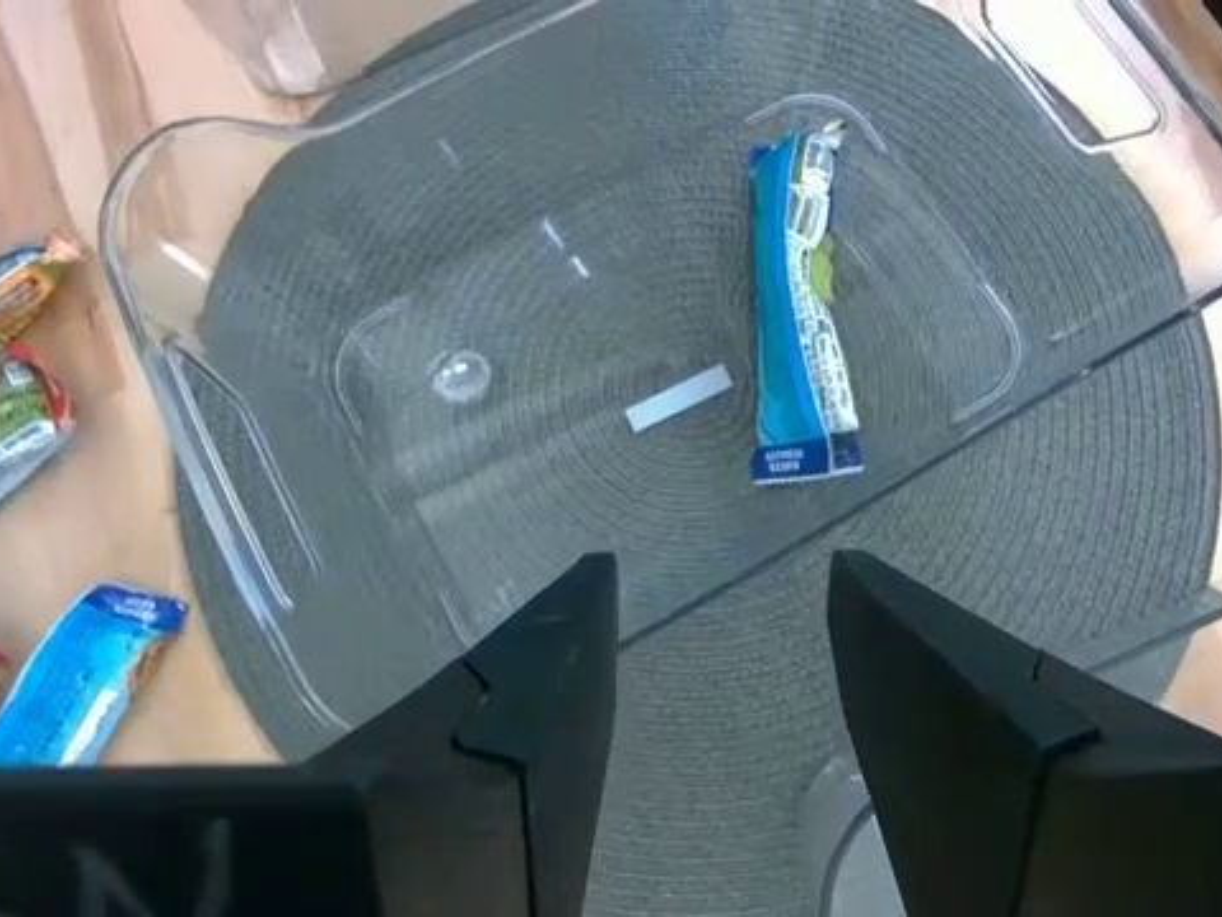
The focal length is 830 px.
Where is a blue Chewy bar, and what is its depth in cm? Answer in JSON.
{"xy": [87, 671], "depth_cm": 26.2}
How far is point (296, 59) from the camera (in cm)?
33.6
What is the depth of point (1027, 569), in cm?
28.2
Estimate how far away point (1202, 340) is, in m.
0.301
